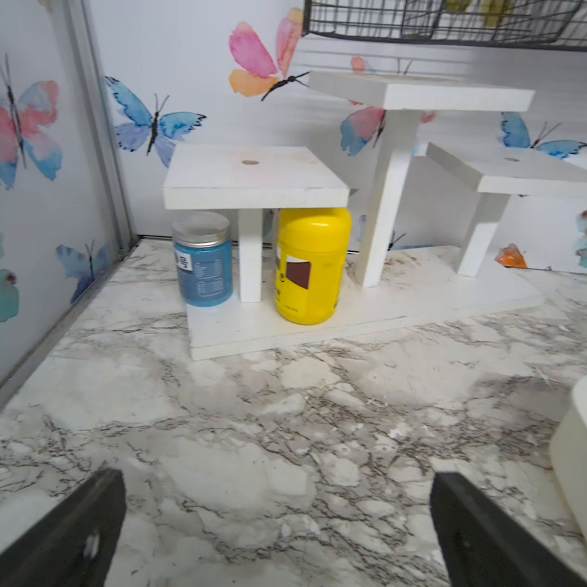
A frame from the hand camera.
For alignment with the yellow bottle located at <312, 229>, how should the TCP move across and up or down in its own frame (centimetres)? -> 3.3 centimeters to the right / 0.7 centimeters up.
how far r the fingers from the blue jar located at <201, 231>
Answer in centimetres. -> 27.9 centimeters.
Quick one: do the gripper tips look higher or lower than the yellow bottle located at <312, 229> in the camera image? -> Lower.
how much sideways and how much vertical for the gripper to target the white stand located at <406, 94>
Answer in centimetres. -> 9.8 centimeters to the right / 10.5 centimeters up.
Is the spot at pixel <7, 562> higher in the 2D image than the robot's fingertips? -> No.
